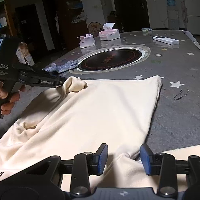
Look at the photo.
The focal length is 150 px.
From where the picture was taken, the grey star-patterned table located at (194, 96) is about 23.6 cm away.
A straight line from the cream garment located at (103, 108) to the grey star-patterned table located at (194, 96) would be 16.9 cm long.
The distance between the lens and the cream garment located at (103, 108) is 26.1 cm.
